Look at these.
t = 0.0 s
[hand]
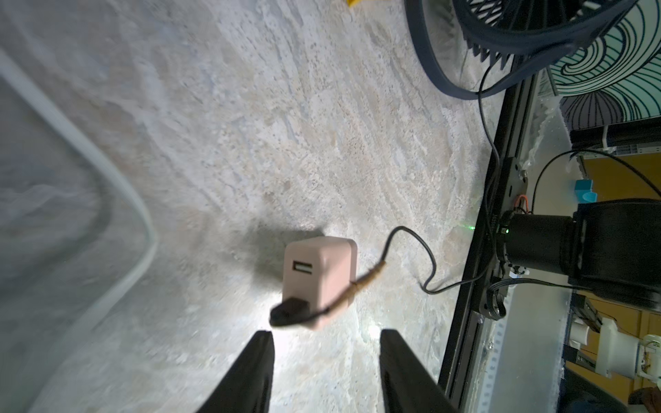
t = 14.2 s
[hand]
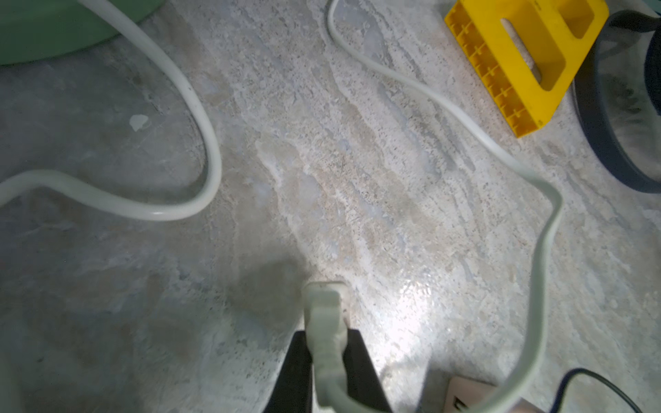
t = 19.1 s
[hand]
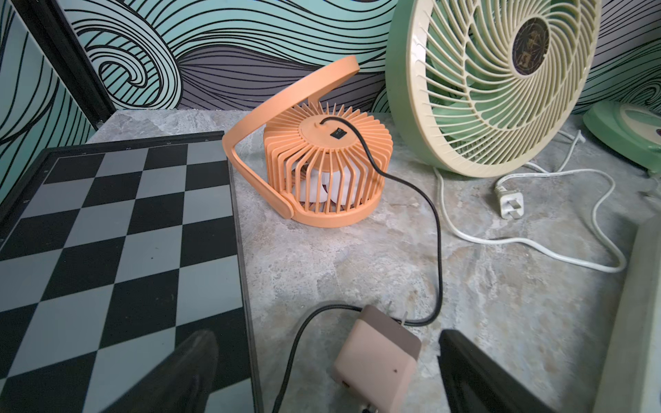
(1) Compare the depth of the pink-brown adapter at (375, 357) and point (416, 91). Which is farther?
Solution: Point (416, 91) is the farther one.
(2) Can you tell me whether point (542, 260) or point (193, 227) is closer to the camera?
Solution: It's point (193, 227).
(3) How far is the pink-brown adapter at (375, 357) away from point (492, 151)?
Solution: 23.6 cm
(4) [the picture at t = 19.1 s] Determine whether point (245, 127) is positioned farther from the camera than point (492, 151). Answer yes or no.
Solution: No.
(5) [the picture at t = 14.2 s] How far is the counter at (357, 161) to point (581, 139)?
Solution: Approximately 19.0 cm.
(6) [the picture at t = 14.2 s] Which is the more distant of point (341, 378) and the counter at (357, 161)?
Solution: Farther: the counter at (357, 161)
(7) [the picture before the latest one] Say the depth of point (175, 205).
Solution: That's 11.3 cm.
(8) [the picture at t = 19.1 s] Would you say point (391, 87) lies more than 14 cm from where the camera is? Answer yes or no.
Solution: Yes.
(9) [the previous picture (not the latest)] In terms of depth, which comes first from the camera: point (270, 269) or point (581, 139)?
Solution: Point (270, 269), by the look of it.
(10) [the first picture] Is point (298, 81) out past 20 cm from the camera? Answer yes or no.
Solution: No.
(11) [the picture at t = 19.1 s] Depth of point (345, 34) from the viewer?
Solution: Close to 33.8 cm.
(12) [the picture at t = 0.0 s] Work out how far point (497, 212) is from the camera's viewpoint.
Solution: Point (497, 212) sits about 29.0 cm away.
